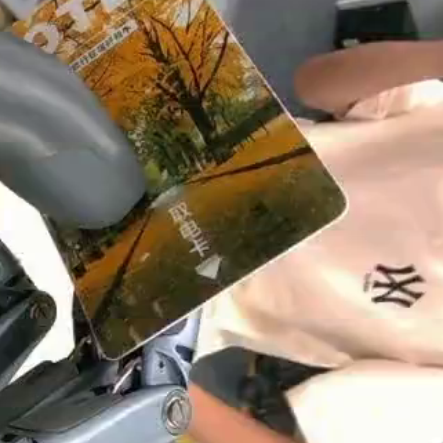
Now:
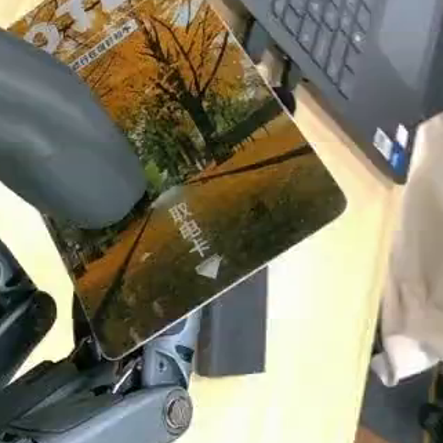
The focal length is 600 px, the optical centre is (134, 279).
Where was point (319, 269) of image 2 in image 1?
hidden
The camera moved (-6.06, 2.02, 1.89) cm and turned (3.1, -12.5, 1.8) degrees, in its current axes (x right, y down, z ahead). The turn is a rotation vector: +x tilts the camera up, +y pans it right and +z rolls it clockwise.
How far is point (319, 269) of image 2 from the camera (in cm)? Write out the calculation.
In image 1: hidden, so can't triangulate
Estimated depth ≈ 46.4 cm
